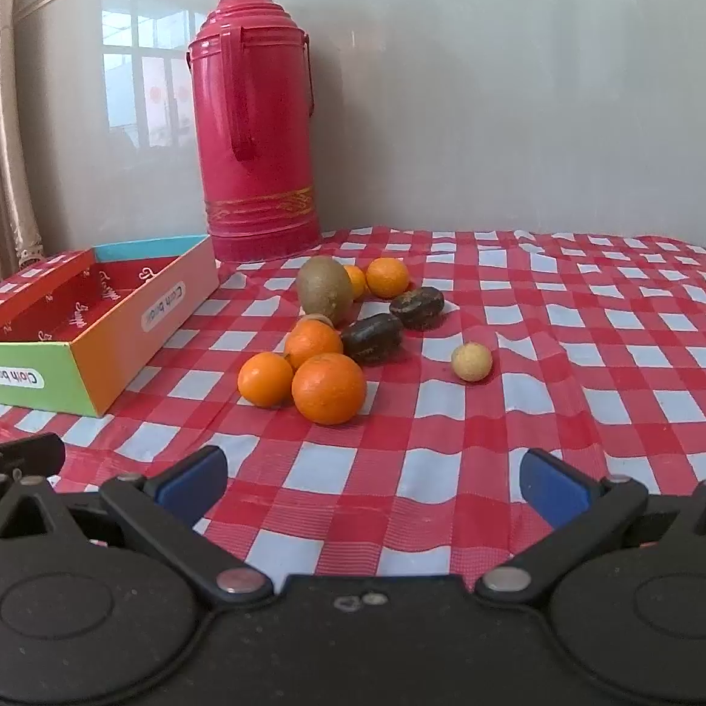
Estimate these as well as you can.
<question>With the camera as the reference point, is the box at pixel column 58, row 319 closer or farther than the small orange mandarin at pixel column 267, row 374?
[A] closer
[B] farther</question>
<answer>B</answer>
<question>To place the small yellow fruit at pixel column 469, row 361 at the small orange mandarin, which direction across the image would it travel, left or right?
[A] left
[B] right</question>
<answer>A</answer>
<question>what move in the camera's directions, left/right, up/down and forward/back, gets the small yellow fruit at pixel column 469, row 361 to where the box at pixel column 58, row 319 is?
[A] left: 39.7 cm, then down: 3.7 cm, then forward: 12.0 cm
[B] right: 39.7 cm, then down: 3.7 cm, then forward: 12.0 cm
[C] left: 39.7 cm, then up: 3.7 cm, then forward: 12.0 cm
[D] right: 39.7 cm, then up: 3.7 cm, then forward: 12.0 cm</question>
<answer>C</answer>
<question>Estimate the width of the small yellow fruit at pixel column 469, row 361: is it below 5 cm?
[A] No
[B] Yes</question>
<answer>B</answer>
